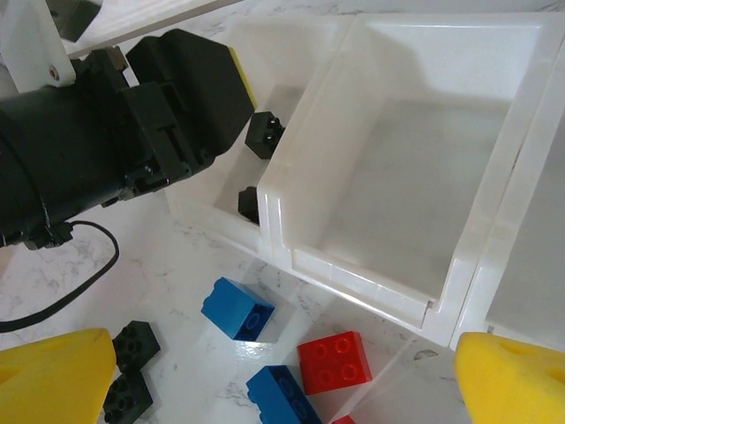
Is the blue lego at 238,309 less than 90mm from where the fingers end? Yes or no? no
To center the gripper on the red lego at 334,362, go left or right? right
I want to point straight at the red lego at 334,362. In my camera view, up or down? down
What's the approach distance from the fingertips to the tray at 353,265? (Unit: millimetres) about 114mm
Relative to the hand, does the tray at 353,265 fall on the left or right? right
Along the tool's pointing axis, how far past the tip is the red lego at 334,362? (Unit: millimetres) about 92mm
